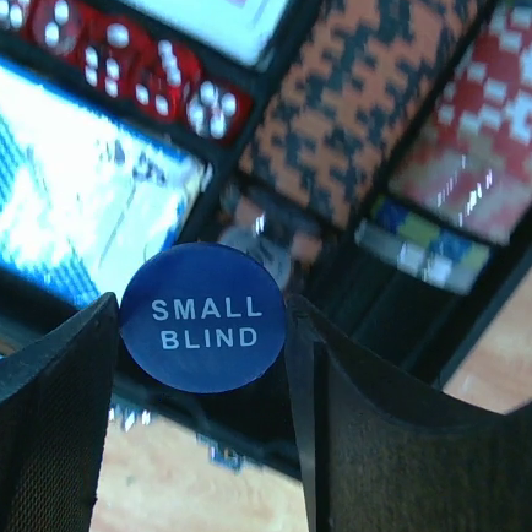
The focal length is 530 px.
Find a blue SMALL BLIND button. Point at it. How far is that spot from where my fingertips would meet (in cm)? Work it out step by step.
Where the fingertips would meet: pixel (204, 308), depth: about 14.9 cm
Blue SMALL BLIND button: pixel (202, 320), depth: about 14.6 cm
Ahead = object depth - fingertip depth = 14.6 - 14.9 = -0.3 cm
Right of the fingertips: about 0.0 cm
Down from the fingertips: about 0.3 cm
Straight-line distance = sqrt(ahead^2 + right^2 + down^2) = sqrt((-0.3)^2 + 0.0^2 + 0.3^2) = 0.4 cm
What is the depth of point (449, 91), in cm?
15.4
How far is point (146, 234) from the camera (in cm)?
17.5
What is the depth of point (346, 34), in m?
0.142
